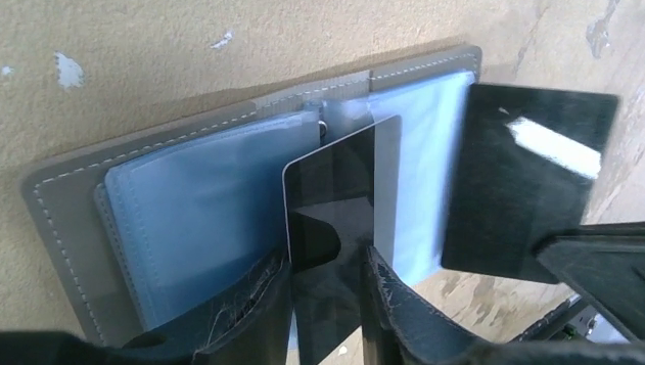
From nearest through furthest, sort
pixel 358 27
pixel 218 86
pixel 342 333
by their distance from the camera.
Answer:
pixel 218 86
pixel 358 27
pixel 342 333

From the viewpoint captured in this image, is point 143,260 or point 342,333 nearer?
point 143,260

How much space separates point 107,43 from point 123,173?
0.099ft

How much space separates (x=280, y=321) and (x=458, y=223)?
9.9 cm

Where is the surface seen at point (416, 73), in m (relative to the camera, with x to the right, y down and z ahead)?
(0.036, -0.041, 0.165)

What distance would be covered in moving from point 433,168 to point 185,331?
4.80 inches

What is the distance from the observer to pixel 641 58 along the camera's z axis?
0.992 ft

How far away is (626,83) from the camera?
0.991 feet

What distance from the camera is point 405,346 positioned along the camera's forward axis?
0.221ft

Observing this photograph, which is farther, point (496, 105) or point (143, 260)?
point (496, 105)

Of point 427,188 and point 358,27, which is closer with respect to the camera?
point 358,27

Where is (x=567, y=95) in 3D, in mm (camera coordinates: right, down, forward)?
(89, -32, 154)

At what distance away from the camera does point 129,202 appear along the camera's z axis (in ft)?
0.37

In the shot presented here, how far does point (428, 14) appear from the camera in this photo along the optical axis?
6.22 inches

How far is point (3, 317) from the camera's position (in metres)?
0.11

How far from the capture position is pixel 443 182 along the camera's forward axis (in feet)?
0.59

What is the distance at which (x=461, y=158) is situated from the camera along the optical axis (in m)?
0.18

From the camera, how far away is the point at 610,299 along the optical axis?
0.17m

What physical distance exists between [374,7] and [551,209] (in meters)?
0.11

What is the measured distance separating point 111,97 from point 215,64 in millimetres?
27

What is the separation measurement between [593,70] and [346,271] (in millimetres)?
217

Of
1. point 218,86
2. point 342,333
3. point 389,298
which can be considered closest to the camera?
point 389,298

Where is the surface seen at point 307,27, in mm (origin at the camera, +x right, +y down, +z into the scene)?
(-4, -46, 130)
